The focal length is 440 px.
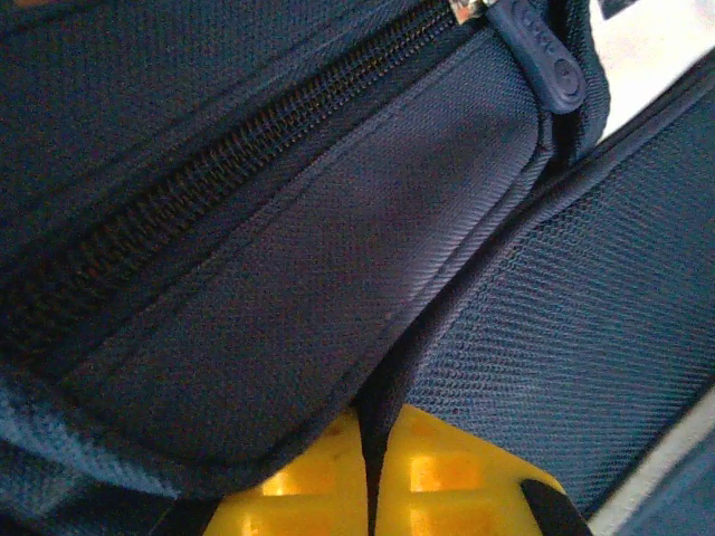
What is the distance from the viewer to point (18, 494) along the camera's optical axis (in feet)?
0.23

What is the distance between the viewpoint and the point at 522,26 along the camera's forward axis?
107mm

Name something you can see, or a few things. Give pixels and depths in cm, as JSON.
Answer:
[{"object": "zipper", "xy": [225, 168], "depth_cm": 8.1}]

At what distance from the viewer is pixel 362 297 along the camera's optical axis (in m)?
0.09

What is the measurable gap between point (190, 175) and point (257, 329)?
1.18 inches

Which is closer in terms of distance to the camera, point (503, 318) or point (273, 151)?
point (273, 151)

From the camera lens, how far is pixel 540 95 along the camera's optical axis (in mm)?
111

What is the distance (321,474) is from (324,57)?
0.257ft

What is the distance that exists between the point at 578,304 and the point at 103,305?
112 mm

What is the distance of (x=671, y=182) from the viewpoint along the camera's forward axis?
13.1cm

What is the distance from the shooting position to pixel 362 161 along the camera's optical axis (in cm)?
9.1

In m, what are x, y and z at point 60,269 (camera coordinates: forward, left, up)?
(0.069, 0.047, 0.000)

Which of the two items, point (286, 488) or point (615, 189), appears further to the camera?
point (615, 189)

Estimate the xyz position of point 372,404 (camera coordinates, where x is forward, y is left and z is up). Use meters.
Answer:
(0.087, -0.003, -0.026)

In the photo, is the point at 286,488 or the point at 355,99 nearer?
the point at 286,488

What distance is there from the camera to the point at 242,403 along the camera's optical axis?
7.4 cm

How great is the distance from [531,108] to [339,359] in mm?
80

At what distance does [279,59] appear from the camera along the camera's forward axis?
84 millimetres
